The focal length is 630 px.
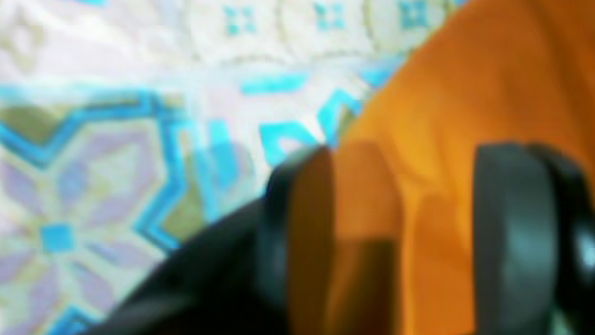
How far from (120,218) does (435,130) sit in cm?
9.6

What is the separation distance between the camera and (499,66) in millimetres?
192

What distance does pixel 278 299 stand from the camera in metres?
0.088

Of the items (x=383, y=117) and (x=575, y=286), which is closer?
(x=575, y=286)

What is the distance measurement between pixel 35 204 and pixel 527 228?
15.3cm

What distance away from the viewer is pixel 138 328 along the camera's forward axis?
7.6 centimetres

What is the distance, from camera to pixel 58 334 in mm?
190

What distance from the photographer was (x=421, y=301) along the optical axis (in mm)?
180

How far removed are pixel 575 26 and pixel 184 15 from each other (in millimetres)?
122

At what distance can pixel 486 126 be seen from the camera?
190 mm

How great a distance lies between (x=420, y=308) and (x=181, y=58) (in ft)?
0.341

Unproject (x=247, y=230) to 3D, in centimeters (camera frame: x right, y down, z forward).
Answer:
(-0.7, 1.0, 9.7)

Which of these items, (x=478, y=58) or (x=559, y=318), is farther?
(x=478, y=58)

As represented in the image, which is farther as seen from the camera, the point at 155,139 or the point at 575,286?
the point at 155,139

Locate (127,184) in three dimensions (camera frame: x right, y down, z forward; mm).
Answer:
(-48, 6, 198)

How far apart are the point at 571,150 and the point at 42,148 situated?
0.157 metres

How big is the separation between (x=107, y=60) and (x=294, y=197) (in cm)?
12.5

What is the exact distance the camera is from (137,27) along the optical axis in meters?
0.204

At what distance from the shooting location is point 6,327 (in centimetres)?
18.9

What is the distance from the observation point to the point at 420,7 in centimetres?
21.3

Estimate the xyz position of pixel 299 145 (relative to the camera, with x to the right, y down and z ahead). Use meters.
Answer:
(0.002, -0.007, 0.203)
